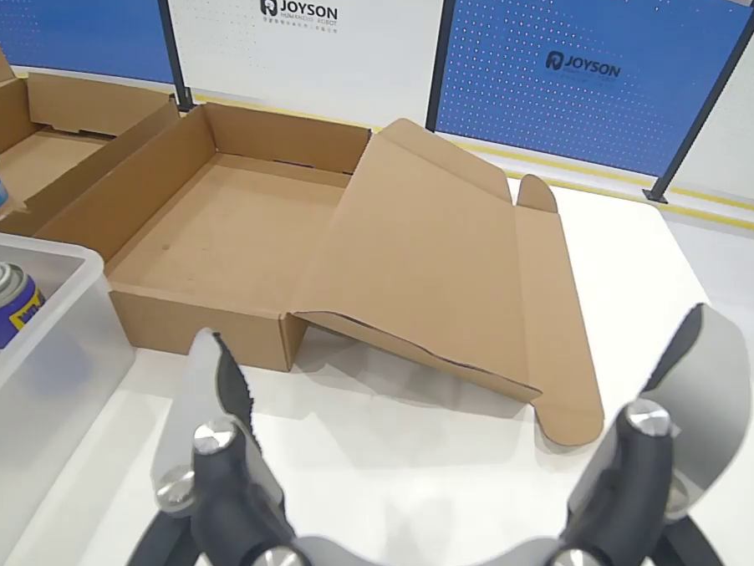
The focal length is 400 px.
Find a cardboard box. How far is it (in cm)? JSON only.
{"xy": [252, 225], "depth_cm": 43.3}
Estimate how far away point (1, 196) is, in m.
0.356
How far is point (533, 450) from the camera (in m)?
0.307
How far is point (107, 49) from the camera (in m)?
2.187
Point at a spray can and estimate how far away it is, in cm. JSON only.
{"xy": [11, 298], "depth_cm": 23.3}
